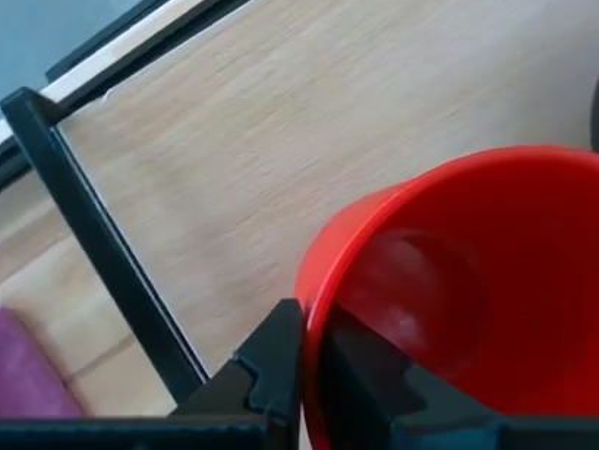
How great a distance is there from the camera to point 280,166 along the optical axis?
17.8 centimetres

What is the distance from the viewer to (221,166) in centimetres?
17.7

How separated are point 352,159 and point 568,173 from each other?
0.285ft

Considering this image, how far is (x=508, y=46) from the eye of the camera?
0.181 metres

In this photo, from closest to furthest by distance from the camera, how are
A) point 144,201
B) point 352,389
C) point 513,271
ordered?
point 352,389 → point 513,271 → point 144,201

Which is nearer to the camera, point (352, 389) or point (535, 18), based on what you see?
point (352, 389)

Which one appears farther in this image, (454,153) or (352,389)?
(454,153)

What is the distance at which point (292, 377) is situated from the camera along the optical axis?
0.068 meters

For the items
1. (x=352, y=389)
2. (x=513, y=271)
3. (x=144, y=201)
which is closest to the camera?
(x=352, y=389)

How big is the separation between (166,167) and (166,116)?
0.020 m

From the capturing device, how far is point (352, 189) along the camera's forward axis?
0.179 metres

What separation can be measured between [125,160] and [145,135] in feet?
0.040

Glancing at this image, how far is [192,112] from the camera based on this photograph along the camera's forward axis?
17.8 cm

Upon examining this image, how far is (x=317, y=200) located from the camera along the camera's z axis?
0.584 ft

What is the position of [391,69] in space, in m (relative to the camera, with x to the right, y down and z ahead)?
(0.034, -0.057, 0.180)

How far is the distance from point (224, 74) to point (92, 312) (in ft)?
0.720

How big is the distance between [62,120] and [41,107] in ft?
0.074

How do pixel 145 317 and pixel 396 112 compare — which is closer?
pixel 145 317

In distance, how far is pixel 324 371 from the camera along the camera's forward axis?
8.6cm

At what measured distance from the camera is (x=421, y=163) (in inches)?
7.08

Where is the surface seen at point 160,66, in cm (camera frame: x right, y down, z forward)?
(-5.3, -6.0, 17.9)

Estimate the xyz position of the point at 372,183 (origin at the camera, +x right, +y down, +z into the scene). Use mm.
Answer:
(27, -15, 179)

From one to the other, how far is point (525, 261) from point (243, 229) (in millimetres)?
93
